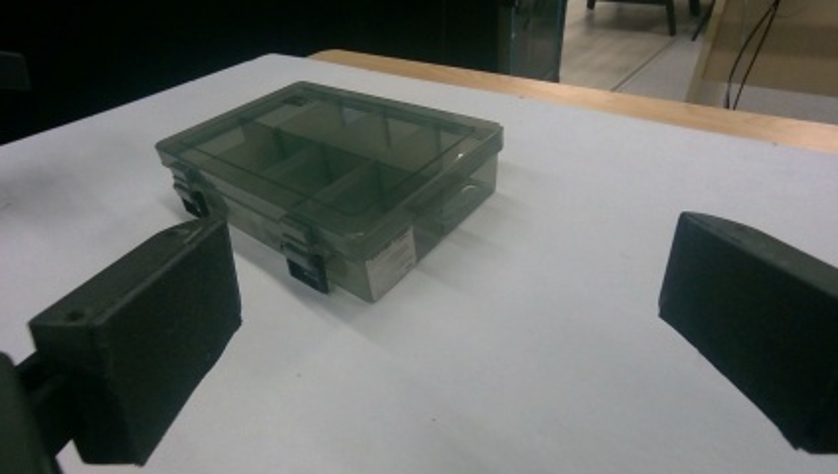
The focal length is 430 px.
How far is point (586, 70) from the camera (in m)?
2.390
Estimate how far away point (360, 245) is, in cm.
19.2
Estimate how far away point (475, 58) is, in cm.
144.6
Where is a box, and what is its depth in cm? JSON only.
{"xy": [315, 172], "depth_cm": 27.2}
